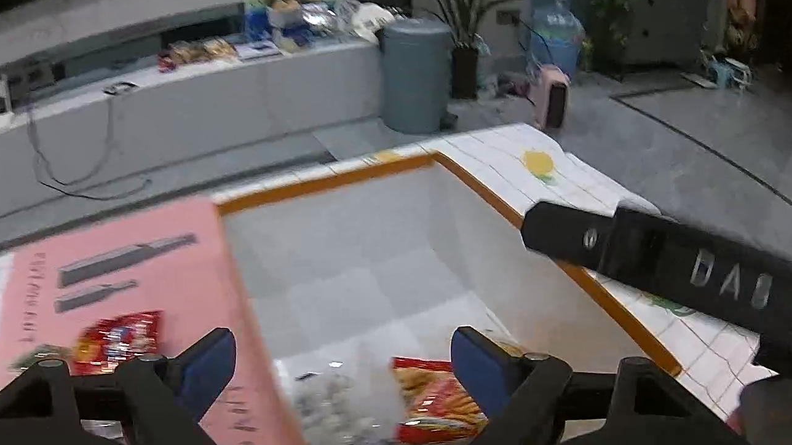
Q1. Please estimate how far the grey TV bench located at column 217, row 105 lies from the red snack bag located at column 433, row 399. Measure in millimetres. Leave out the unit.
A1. 1385

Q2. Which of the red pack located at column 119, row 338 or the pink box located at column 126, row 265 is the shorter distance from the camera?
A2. red pack

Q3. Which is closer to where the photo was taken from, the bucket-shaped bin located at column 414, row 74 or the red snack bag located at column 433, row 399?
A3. red snack bag

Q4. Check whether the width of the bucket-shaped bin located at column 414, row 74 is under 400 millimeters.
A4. Yes.

